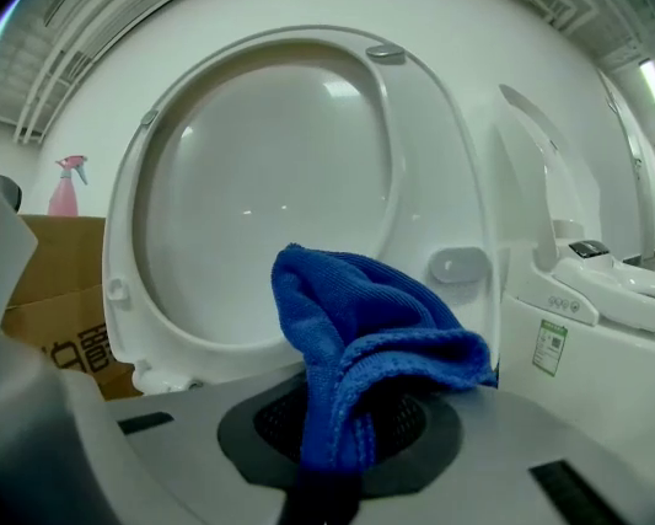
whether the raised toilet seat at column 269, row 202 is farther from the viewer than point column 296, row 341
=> Yes.
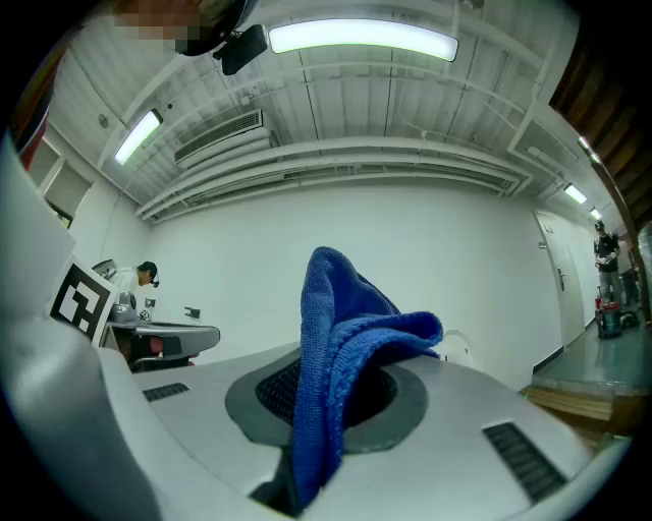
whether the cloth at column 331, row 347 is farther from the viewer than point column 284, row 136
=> No.
